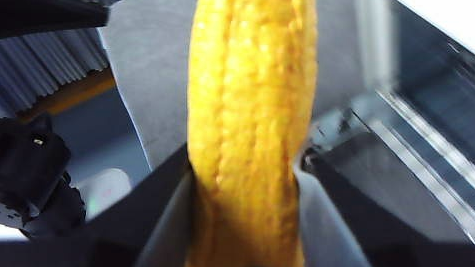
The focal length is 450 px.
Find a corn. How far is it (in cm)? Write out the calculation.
Position in the image: (253, 39)
Endpoints: (189, 111), (310, 116)
Apparent size = √((310 − 189)² + (116 − 111)²) = 121 px
Physical size ≈ 3.1 cm
Distance from the camera = focal length × physical size ÷ apparent size = 450 × 3.1 ÷ 121 = 11.5 cm
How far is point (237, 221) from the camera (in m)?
0.110
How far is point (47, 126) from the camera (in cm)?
50.0
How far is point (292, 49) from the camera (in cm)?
10.9
